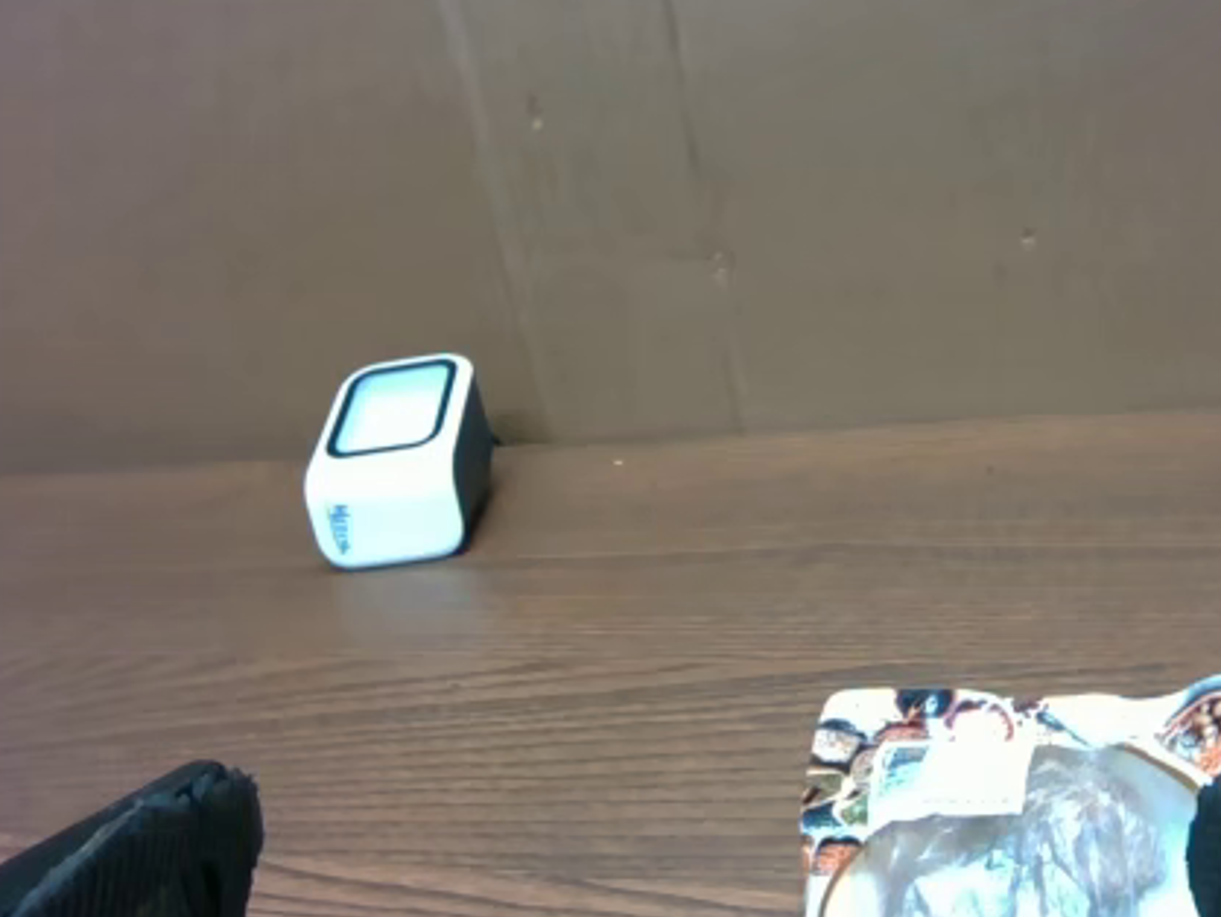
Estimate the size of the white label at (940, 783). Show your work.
Physical span ~ 4.5 cm
Opposite edges: (871, 785), (1025, 782)
Span in the image = sqrt((1025 - 871)**2 + (785 - 782)**2) = 154 px
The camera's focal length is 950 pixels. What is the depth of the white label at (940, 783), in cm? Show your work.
Distance = focal length * physical span / span in the image = 950 * 4.5 / 154 = 27.8 cm
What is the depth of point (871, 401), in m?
0.636
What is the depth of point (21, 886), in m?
0.067
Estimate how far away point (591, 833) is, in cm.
34.8
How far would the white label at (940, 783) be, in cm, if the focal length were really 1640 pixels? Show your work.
Distance = focal length * physical span / span in the image = 1640 * 4.5 / 154 = 47.9 cm
